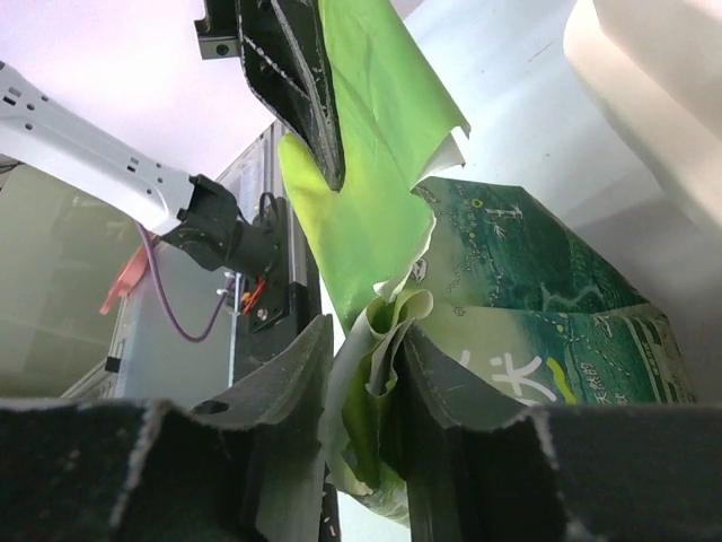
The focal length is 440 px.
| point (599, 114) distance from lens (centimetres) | 35 |
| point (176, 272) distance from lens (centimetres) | 82 |
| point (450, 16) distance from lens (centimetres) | 54 |
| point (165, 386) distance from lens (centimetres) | 68 |
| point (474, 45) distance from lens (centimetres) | 49 |
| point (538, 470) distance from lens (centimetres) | 3 |
